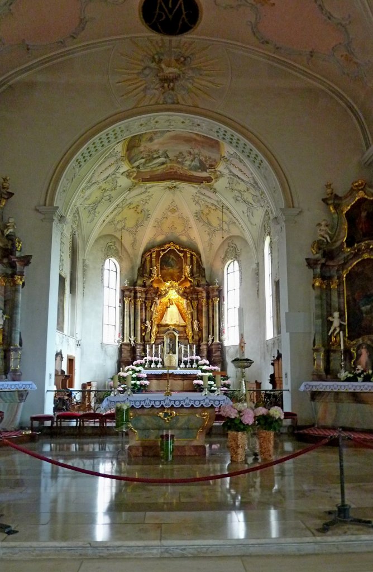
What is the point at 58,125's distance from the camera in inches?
549

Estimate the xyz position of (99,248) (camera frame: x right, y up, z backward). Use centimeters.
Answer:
(-401, 173, -2300)

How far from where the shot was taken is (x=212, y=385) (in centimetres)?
1714

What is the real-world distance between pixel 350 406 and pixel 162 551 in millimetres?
8067

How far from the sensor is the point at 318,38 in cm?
1270

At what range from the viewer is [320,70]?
13617 millimetres

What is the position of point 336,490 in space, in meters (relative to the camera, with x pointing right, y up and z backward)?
(1.81, -2.46, -6.03)

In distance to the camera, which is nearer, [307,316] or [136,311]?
[307,316]

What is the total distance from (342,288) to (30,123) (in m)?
9.53

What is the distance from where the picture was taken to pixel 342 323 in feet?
41.3

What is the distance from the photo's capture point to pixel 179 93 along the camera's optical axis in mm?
14328

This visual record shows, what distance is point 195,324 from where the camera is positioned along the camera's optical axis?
933 inches

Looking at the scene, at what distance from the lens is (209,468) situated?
7543mm

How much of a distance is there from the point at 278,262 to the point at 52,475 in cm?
961

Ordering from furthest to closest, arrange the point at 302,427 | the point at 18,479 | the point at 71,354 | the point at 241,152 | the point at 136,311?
the point at 136,311 > the point at 71,354 > the point at 241,152 > the point at 302,427 > the point at 18,479

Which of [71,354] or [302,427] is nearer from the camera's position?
[302,427]

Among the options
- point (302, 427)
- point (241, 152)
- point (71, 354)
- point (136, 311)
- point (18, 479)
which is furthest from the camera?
point (136, 311)

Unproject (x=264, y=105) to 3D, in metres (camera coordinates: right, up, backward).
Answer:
(2.23, 5.12, -14.23)

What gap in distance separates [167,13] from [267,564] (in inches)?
492

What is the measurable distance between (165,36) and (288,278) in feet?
23.6

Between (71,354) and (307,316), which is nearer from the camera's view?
(307,316)

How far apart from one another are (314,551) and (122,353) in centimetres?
1920

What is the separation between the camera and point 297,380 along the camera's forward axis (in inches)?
505
